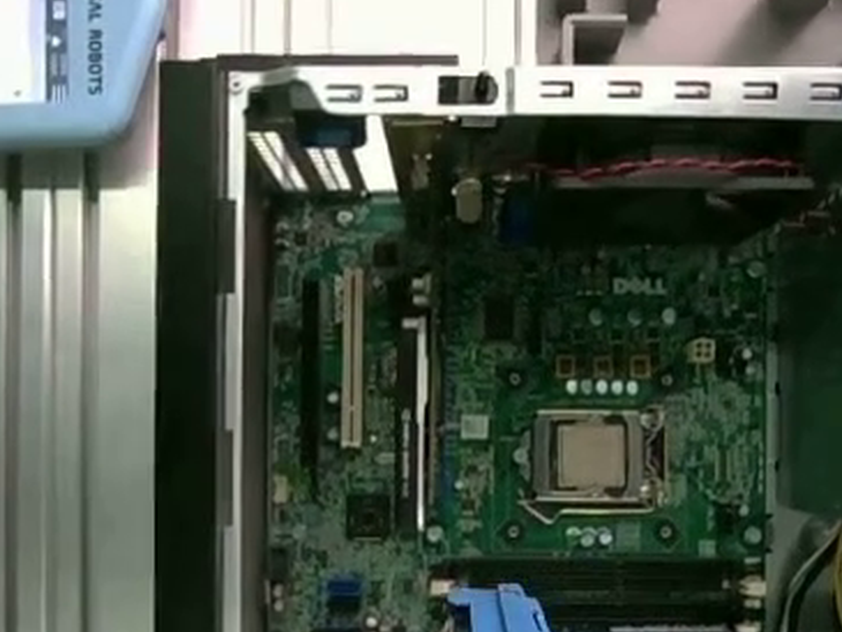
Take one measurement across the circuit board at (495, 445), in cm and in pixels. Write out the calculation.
Physical span ≈ 24.1 cm
Edge pixels: (273, 445), (764, 445)
Span in the image = 764 - 273 = 491 px
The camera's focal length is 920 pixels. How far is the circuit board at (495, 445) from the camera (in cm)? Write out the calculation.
Depth = focal length * physical span / span in the image = 920 * 24.1 / 491 = 45.2 cm
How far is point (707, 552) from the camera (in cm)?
44.8
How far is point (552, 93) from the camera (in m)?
0.294
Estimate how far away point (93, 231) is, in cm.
46.7
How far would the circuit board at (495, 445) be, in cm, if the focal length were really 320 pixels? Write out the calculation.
Depth = focal length * physical span / span in the image = 320 * 24.1 / 491 = 15.7 cm
